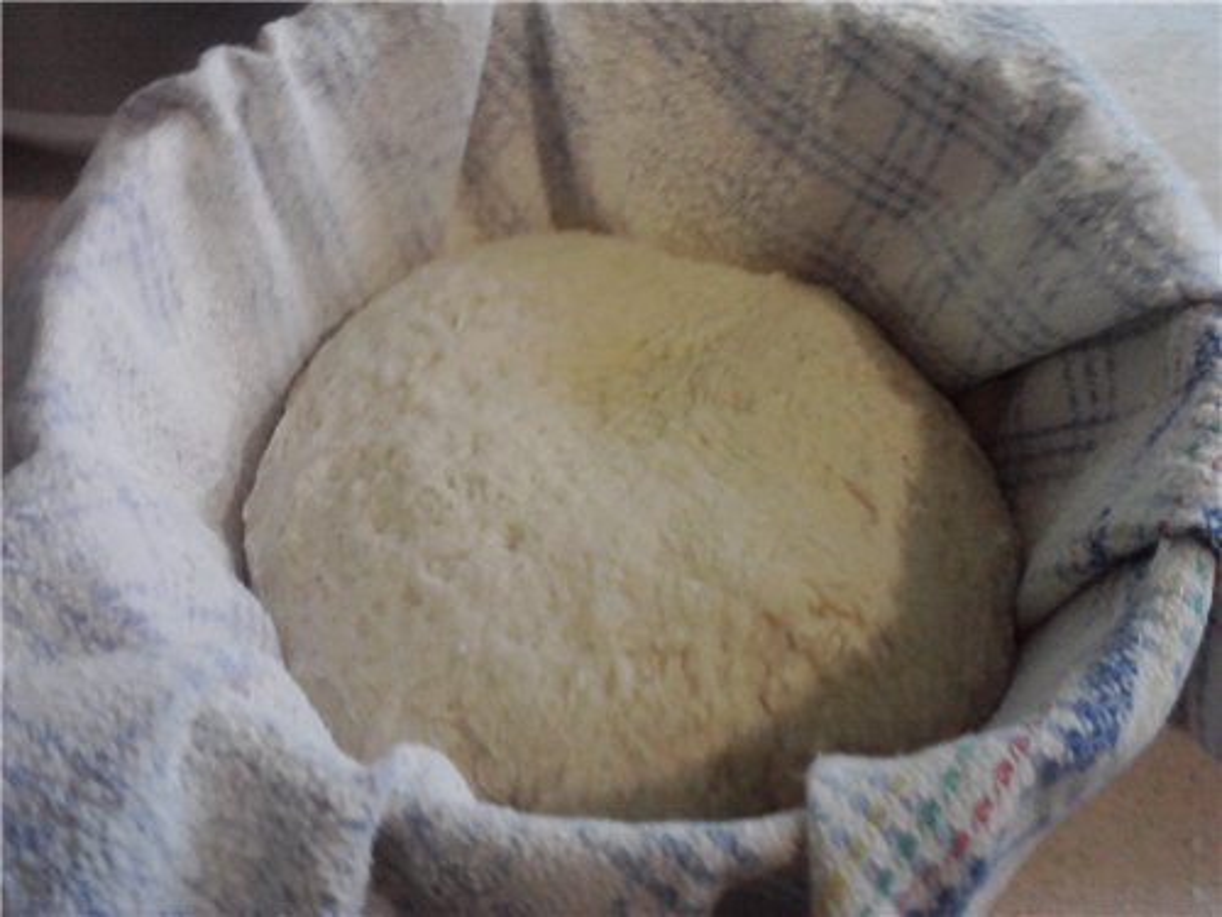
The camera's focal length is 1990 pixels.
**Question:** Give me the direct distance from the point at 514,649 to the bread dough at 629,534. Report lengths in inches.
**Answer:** 1.7 inches

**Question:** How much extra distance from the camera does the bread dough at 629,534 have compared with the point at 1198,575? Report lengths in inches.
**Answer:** 2.9 inches

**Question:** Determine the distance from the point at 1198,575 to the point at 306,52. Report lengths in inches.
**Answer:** 10.9 inches

